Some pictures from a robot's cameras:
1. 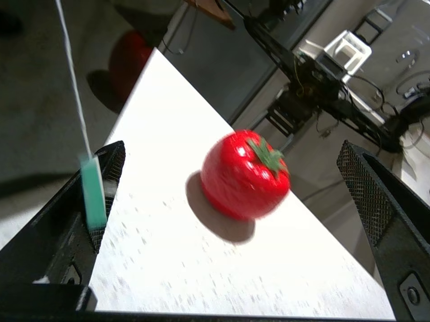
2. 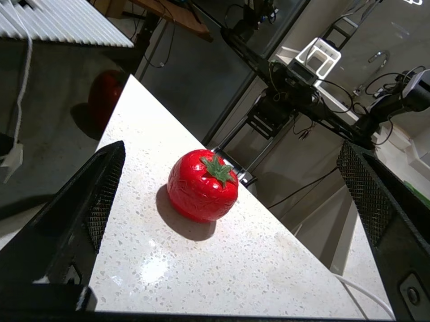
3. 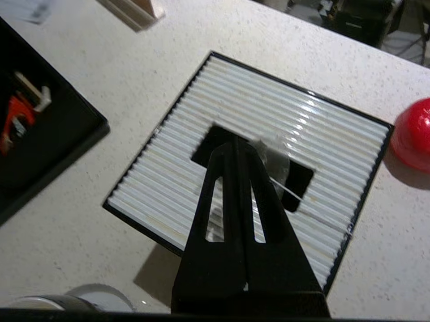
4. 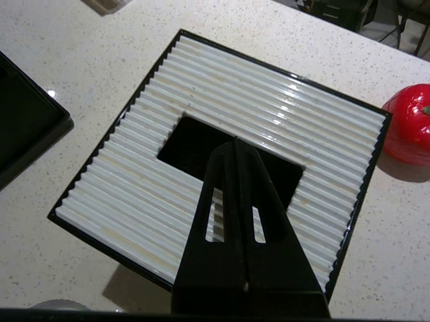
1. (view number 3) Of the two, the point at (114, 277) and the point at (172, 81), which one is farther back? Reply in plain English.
Given the point at (114, 277) and the point at (172, 81), the farther one from the lens is the point at (172, 81).
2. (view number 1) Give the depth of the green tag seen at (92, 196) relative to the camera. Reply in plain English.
The green tag seen at (92, 196) has a depth from the camera of 8.5cm.
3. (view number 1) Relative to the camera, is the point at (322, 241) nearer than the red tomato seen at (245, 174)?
nope
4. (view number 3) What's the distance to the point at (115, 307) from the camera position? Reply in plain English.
The image puts the point at (115, 307) at a depth of 28.7cm.
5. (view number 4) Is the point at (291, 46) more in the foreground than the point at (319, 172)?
nope
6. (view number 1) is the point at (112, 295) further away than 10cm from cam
yep
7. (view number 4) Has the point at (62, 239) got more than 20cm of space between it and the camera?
yep
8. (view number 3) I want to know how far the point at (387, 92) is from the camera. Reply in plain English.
Looking through the camera, the point at (387, 92) is about 37.3cm away.
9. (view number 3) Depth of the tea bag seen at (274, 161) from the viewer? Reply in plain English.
From the lens, the tea bag seen at (274, 161) is about 18.5cm away.
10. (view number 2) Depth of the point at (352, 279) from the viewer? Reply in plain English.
Looking through the camera, the point at (352, 279) is about 40.2cm away.
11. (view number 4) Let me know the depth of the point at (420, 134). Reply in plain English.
Along the camera's viewing axis, the point at (420, 134) is 25.8cm out.
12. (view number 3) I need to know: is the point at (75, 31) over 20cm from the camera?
yep
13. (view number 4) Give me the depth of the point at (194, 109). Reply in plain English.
Seen from the camera, the point at (194, 109) lies at a depth of 15.9cm.
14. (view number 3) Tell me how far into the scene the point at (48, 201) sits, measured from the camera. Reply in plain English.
The point at (48, 201) sits 34.6cm from the camera.
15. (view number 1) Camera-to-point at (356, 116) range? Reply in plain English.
Measured from the camera, the point at (356, 116) is 101.8cm away.
